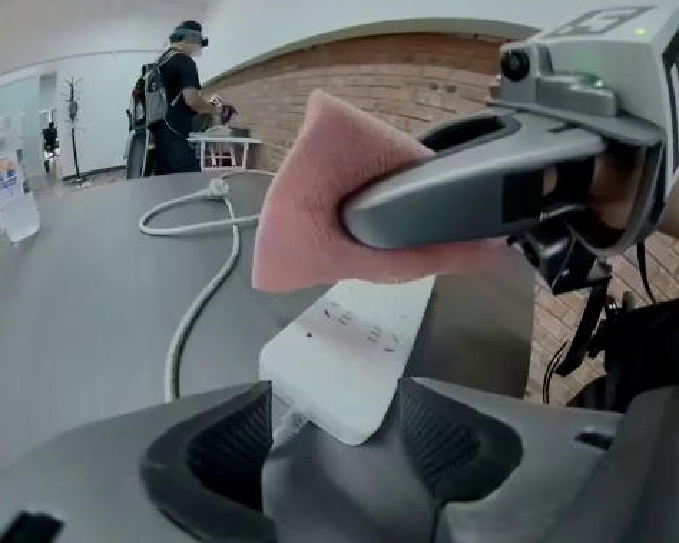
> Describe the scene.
A gripper holds a pink cloth above a white power strip on a gray table, with a cable and a clear bottle to the left. In the background, a person with a backpack and headgear stands near a small white table. A brick wall runs behind them.
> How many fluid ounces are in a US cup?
There are 8 US fluid ounces in a US cup.
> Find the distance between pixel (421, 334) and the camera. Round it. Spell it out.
Twenty-one centimetres.
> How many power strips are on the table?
One
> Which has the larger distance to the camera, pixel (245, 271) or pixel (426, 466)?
Pixel (245, 271).
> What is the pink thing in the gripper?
It is a pink cloth.
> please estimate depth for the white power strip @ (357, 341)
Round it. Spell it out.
Fifteen centimetres.
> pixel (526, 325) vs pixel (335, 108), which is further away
Pixel (526, 325).
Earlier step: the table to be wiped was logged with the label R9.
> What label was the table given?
Label R9
